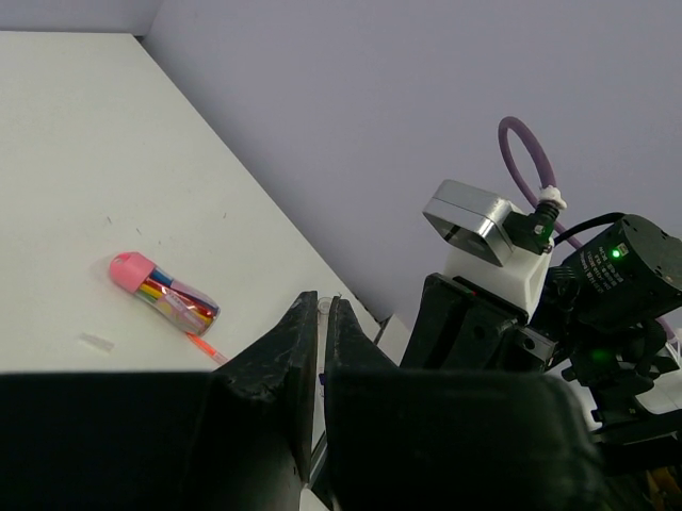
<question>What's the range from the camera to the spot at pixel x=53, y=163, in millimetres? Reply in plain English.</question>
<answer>I'd say 508mm.</answer>
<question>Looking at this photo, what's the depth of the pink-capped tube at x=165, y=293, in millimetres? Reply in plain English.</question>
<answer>483mm or so.</answer>
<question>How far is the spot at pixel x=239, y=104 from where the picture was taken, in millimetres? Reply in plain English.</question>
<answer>759mm from the camera.</answer>
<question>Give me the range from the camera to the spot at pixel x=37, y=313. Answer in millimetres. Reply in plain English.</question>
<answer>The camera is 415mm from the spot at pixel x=37, y=313.</answer>
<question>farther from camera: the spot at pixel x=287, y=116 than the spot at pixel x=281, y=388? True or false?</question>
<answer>true</answer>
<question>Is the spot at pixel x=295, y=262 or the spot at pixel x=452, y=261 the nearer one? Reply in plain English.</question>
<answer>I'd say the spot at pixel x=452, y=261.</answer>
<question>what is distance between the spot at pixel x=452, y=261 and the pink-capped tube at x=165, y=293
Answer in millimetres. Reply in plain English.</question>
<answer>Roughly 359mm in a straight line.</answer>
